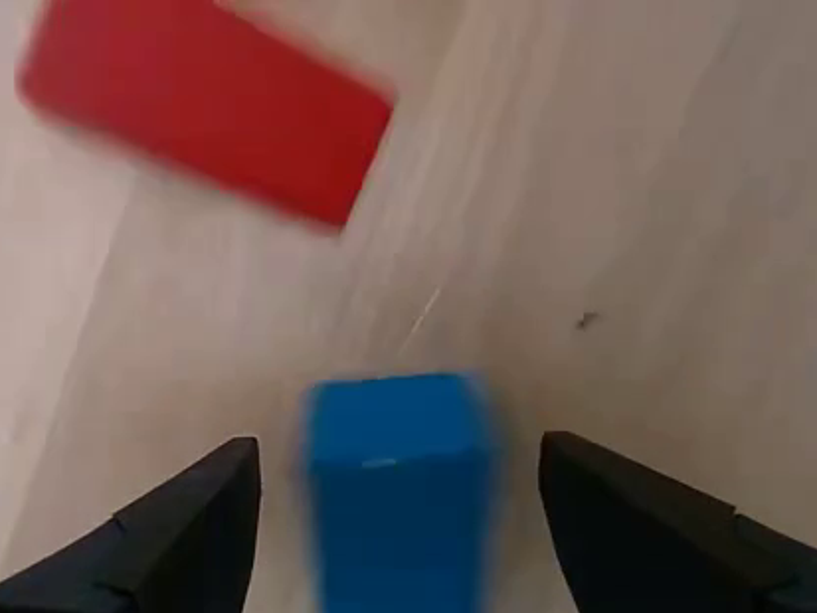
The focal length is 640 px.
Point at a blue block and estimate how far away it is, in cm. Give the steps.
Position in the image: (394, 532)
Opposite edges: (315, 541), (487, 534)
Size in the image = √((487 - 315)² + (541 - 534)²) = 172 px
Real size ≈ 2.8 cm
Depth = focal length × real size / size in the image = 640 × 2.8 / 172 = 10.4 cm
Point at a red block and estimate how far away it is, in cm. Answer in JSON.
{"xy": [208, 103], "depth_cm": 10.9}
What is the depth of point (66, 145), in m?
0.128
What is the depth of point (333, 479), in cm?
10.2
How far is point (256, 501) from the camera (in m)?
0.107
